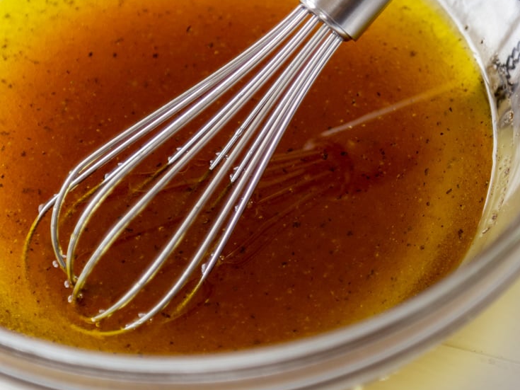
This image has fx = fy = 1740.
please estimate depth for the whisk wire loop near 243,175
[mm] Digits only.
477
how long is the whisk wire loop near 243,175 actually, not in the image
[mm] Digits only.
99
